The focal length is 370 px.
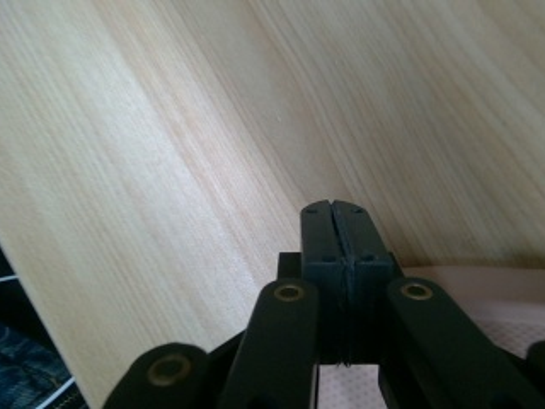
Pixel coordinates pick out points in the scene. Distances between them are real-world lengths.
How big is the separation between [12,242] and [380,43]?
16.5 centimetres

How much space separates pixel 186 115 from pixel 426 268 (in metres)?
0.108

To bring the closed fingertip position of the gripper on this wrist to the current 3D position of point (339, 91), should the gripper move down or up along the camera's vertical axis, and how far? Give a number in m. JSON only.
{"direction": "up", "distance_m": 0.049}

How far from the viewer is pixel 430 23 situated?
13.3cm

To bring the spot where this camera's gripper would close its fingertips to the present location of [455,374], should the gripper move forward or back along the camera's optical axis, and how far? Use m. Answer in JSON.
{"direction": "back", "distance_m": 0.063}

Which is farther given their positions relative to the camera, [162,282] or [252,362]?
[162,282]

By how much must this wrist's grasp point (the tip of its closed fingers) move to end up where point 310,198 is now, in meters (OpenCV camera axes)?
(-0.003, -0.009, 0.028)

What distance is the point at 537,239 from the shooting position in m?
0.127

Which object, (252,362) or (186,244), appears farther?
(186,244)

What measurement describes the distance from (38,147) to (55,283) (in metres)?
0.055

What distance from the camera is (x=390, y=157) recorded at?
13.5 centimetres

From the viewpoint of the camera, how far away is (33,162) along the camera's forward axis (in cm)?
15.6

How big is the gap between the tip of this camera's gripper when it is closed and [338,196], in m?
0.029

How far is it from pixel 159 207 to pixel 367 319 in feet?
0.324

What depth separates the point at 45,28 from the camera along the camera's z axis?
15.6 centimetres

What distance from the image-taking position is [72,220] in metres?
0.153

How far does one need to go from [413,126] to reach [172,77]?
3.71 inches

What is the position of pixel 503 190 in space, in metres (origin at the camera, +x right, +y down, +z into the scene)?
(0.084, -0.005, 0.129)

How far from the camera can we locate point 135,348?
0.148 meters

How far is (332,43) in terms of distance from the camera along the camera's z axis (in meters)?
0.139

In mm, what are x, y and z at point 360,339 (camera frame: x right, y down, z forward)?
(18, 28, 76)

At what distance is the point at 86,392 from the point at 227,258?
0.256 feet

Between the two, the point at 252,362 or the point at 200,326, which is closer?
the point at 252,362

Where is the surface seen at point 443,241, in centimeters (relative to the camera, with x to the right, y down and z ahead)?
(6.3, 1.3, 13.2)

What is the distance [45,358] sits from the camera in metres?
0.200
